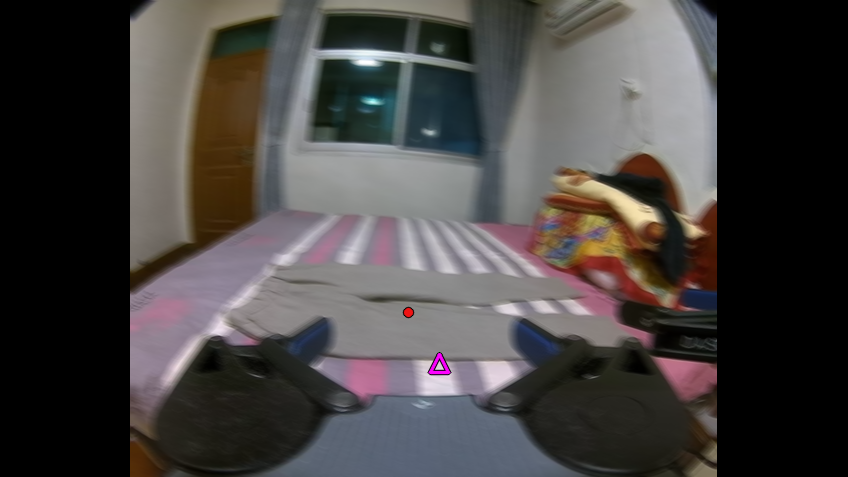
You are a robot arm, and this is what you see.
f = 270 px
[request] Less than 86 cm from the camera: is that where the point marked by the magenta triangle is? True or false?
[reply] true
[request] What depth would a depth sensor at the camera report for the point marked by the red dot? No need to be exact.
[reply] about 54 cm
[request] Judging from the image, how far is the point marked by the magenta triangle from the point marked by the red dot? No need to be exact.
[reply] about 16 cm
